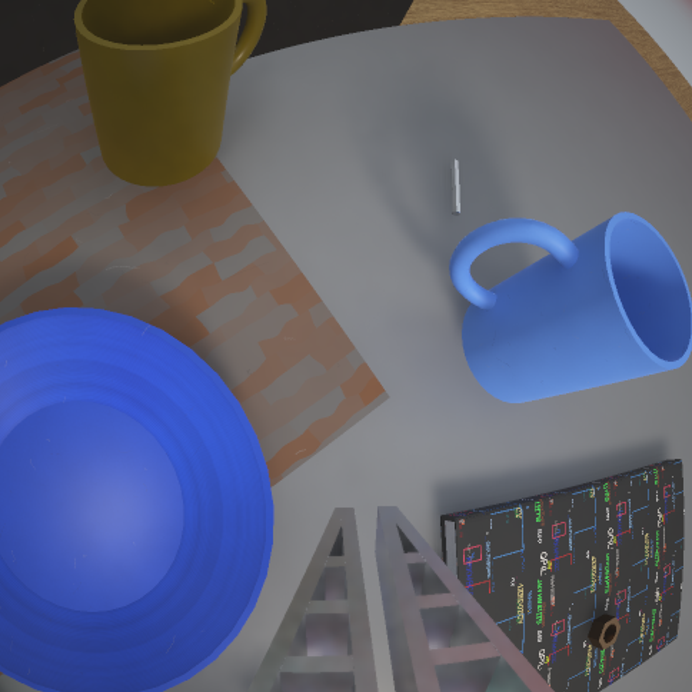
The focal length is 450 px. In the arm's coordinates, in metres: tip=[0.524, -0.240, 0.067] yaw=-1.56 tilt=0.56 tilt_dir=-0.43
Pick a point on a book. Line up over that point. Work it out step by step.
Book: pixel (578, 572)
Where the gripper would land: (285, 497)
Gap right in the picture ≈ 0.167 m
Gap up in the picture ≈ -0.057 m
Picture right, in the arm's axes = (cos(yaw), sin(yaw)) = (cos(-1.56), sin(-1.56)) = (0.011, -1.000)
Picture up, in the arm's axes = (-sin(yaw), cos(yaw)) = (1.000, 0.011)
Move = gap right × picture right + gap up × picture up = 0.167 × (0.011, -1.000) + (-0.057) × (1.000, 0.011) = (-0.055, -0.168) m
Target = tip + move = (0.524, -0.240) + (-0.055, -0.168) = (0.469, -0.408) m
Length of the move = √((-0.055)² + (-0.168)²) = 0.177 m
Lined up already (within 0.02 m)? 0.177 ≥ 0.02, so no
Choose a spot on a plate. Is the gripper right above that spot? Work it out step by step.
Plate: pixel (87, 505)
Where the gripper would land: (285, 497)
Gap right in the picture ≈ -0.088 m
Gap up in the picture ≈ -0.004 m
Picture right, in the arm's axes = (cos(yaw), sin(yaw)) = (cos(-1.56), sin(-1.56)) = (0.011, -1.000)
Picture up, in the arm's axes = (-sin(yaw), cos(yaw)) = (1.000, 0.011)
Move = gap right × picture right + gap up × picture up = -0.088 × (0.011, -1.000) + (-0.004) × (1.000, 0.011) = (-0.005, 0.088) m
Target = tip + move = (0.524, -0.240) + (-0.005, 0.088) = (0.519, -0.152) m
Length of the move = √((-0.005)² + 0.088²) = 0.088 m
Lined up (within 0.02 m)? 0.088 ≥ 0.02, so no
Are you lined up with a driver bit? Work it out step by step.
Driver bit: pixel (455, 188)
Where the gripper would land: (285, 497)
Gap right in the picture ≈ 0.102 m
Gap up in the picture ≈ 0.176 m
Picture right, in the arm's axes = (cos(yaw), sin(yaw)) = (cos(-1.56), sin(-1.56)) = (0.011, -1.000)
Picture up, in the arm's axes = (-sin(yaw), cos(yaw)) = (1.000, 0.011)
Move = gap right × picture right + gap up × picture up = 0.102 × (0.011, -1.000) + 0.176 × (1.000, 0.011) = (0.177, -0.100) m
Target = tip + move = (0.524, -0.240) + (0.177, -0.100) = (0.701, -0.340) m
Length of the move = √(0.177² + (-0.100)²) = 0.203 m
Lined up (within 0.02 m)? 0.203 ≥ 0.02, so no
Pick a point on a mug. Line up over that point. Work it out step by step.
Mug: pixel (574, 309)
Where the gripper would land: (285, 497)
Gap right in the picture ≈ 0.098 m
Gap up in the picture ≈ 0.071 m
Picture right, in the arm's axes = (cos(yaw), sin(yaw)) = (cos(-1.56), sin(-1.56)) = (0.011, -1.000)
Picture up, in the arm's axes = (-sin(yaw), cos(yaw)) = (1.000, 0.011)
Move = gap right × picture right + gap up × picture up = 0.098 × (0.011, -1.000) + 0.071 × (1.000, 0.011) = (0.072, -0.097) m
Target = tip + move = (0.524, -0.240) + (0.072, -0.097) = (0.596, -0.337) m
Length of the move = √(0.072² + (-0.097)²) = 0.121 m
Lined up already (within 0.02 m)? 0.121 ≥ 0.02, so no
